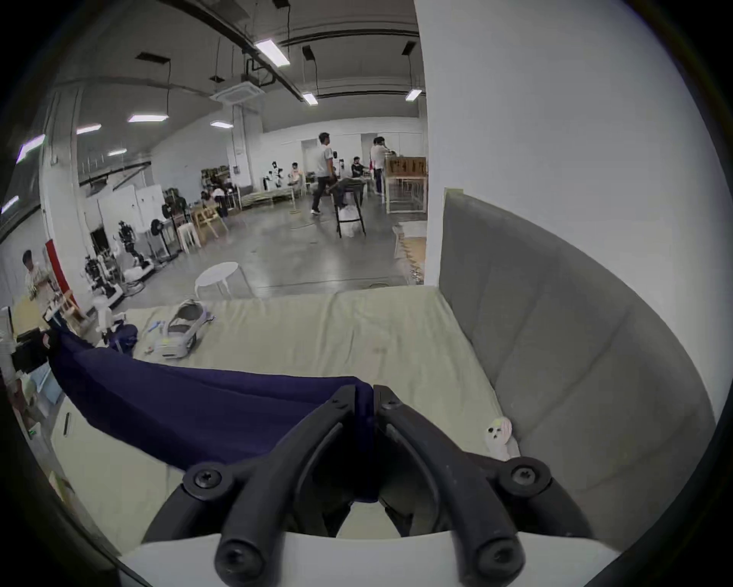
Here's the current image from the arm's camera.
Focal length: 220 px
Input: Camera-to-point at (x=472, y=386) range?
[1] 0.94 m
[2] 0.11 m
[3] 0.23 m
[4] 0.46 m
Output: 4
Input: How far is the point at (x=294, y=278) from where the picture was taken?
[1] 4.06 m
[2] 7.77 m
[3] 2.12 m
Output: 3
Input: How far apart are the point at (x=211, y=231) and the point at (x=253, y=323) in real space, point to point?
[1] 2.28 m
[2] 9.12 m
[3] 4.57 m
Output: 3
